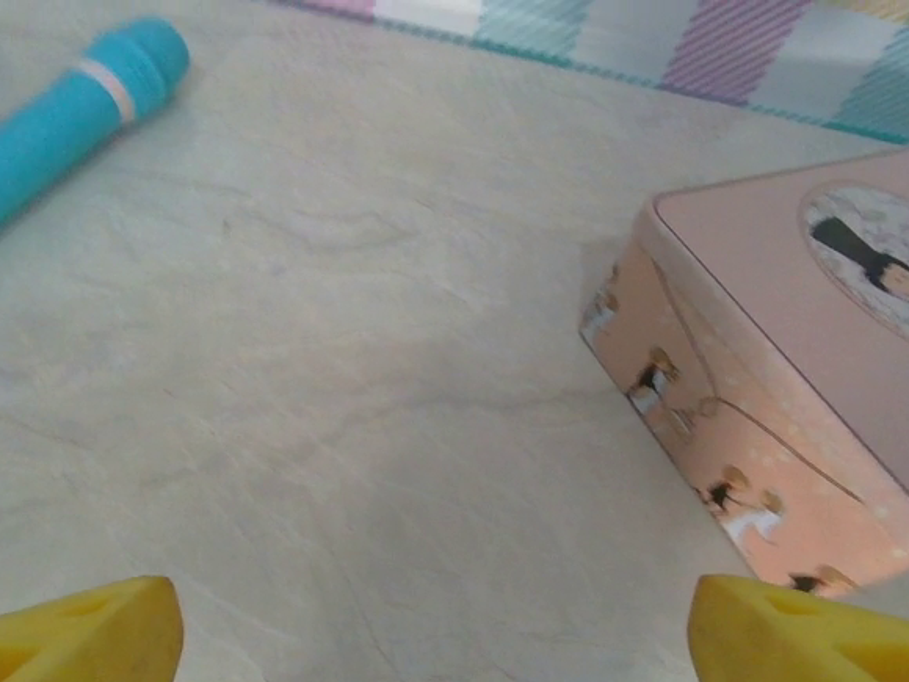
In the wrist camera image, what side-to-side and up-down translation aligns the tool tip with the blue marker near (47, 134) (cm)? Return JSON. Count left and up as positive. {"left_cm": 19.0, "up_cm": 4.9}
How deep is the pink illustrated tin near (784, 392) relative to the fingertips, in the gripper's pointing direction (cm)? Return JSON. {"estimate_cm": 13.9}
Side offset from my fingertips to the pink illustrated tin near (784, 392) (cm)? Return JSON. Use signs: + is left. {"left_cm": -13.5}
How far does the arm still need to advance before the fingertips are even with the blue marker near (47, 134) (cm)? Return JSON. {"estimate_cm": 25.7}
